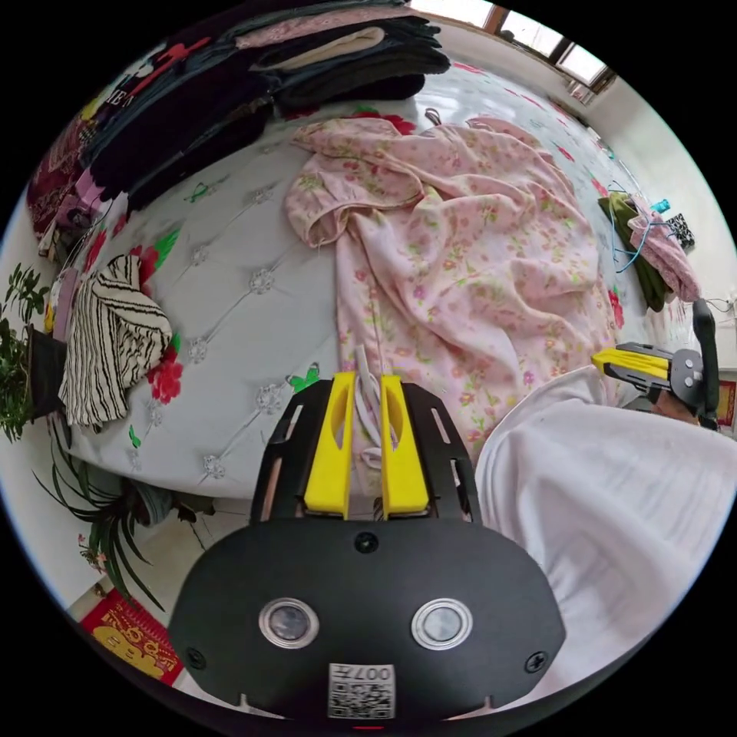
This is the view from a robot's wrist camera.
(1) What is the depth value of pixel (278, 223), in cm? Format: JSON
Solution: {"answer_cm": 24.1}
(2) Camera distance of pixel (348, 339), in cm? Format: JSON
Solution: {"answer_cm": 23.4}
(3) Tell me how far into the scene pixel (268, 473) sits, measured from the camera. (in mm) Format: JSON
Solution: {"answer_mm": 67}
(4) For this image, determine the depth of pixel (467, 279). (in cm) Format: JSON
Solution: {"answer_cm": 23.4}
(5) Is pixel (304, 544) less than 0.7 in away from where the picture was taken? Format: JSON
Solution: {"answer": false}
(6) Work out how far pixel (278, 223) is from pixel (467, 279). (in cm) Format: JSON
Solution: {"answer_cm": 26.5}
